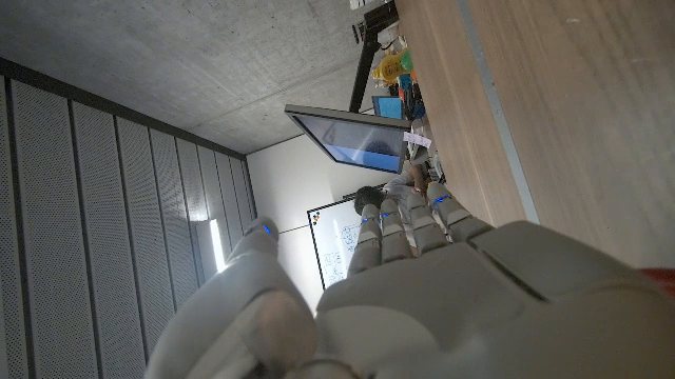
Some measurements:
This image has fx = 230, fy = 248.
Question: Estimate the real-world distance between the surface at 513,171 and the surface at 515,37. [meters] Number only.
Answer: 0.1

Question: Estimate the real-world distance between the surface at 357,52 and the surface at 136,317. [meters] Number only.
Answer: 1.9

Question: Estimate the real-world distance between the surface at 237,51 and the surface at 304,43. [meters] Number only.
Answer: 0.4

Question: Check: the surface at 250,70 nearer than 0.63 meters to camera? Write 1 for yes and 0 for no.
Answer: 0

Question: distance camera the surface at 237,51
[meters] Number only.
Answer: 1.3

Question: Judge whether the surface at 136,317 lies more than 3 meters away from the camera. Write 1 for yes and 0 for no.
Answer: 0

